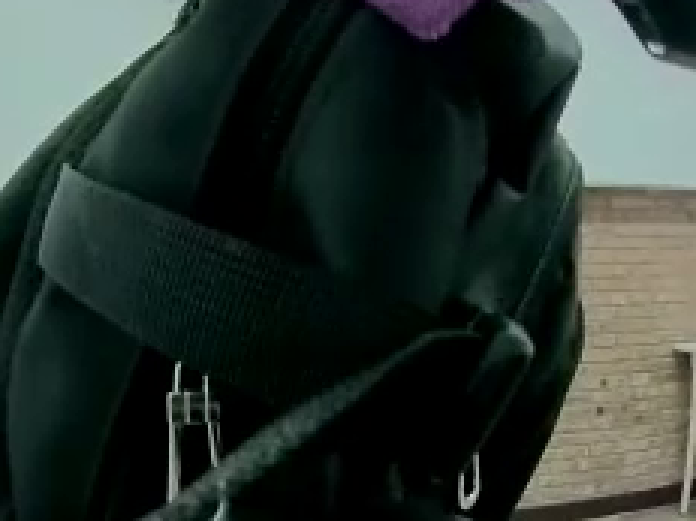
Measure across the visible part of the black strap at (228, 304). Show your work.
Physical span ≈ 2.7 cm
Edge pixels: (202, 371), (252, 245)
Span in pixels = sqrt((252 - 202)^2 + (371 - 245)^2) = 136 px
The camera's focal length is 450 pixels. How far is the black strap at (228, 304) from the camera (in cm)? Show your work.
Depth = focal length * physical span / span in pixels = 450 * 2.7 / 136 = 8.9 cm
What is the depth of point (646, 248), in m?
1.762
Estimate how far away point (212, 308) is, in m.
0.085
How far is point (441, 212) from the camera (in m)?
0.103
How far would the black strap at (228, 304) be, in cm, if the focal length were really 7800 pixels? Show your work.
Depth = focal length * physical span / span in pixels = 7800 * 2.7 / 136 = 154.9 cm
